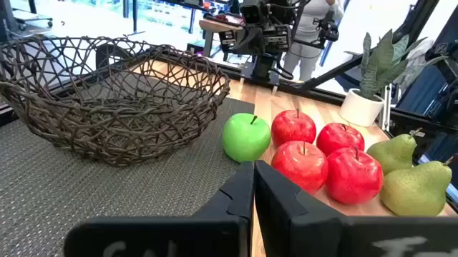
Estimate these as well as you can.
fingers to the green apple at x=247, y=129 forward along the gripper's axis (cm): 23.7
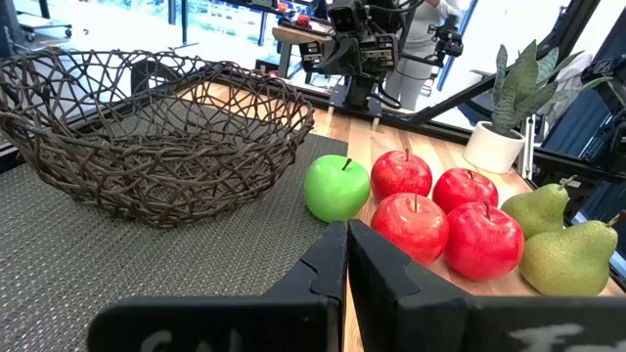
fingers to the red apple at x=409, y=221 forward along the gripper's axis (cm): 18.0
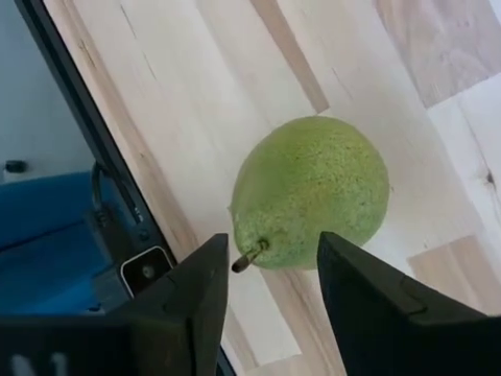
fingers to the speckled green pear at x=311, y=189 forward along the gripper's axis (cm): 3.3
